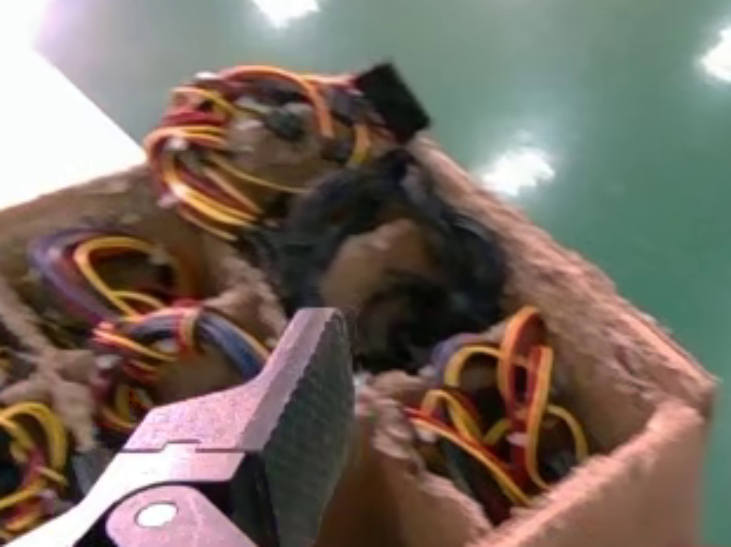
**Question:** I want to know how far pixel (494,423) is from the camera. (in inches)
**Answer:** Pixel (494,423) sits about 17.2 inches away.

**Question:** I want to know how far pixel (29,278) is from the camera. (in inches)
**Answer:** Pixel (29,278) sits about 19.4 inches away.

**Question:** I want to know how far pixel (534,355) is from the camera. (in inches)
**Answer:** Pixel (534,355) sits about 16.9 inches away.

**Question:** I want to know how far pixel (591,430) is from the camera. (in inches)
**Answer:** Pixel (591,430) sits about 17.5 inches away.

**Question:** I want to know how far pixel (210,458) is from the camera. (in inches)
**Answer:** Pixel (210,458) sits about 4.6 inches away.

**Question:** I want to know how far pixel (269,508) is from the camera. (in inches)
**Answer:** Pixel (269,508) sits about 4.8 inches away.

